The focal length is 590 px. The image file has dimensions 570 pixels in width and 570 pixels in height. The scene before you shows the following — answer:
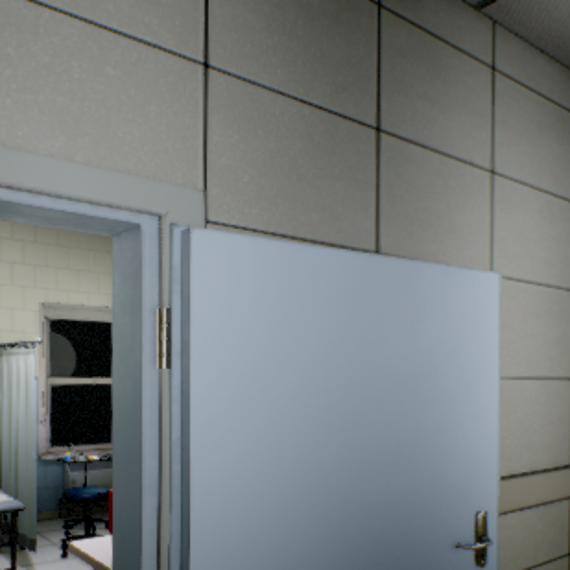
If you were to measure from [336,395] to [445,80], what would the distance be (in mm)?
1595

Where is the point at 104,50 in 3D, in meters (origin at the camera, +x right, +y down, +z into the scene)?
(-0.52, -0.64, 1.75)

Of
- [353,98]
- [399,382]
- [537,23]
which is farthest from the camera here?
[537,23]

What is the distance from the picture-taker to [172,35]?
191 centimetres

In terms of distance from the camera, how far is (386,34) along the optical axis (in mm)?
2605

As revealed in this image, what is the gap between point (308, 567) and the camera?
6.00 feet

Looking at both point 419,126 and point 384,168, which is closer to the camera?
point 384,168

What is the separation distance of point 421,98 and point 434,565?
190 centimetres

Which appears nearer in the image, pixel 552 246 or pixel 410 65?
pixel 410 65

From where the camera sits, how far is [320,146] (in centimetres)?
228

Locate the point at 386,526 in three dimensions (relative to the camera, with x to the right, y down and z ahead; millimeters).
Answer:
(359, 873, 2050)

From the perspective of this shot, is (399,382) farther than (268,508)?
Yes

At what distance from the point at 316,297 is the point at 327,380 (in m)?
0.28

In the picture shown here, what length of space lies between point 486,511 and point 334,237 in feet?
4.13

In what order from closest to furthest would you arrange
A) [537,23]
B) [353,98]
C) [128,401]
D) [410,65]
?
[128,401]
[353,98]
[410,65]
[537,23]

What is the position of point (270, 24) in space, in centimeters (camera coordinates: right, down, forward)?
(-7, -86, 218)

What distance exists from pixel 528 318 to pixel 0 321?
5.18 metres

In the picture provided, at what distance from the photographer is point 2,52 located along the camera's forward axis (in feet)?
5.08

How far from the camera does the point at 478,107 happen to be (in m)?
3.01

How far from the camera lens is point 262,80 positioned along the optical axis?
7.00ft

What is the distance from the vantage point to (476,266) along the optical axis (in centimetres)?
289

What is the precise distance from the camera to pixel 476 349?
2445 millimetres

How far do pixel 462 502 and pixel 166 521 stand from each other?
125 centimetres
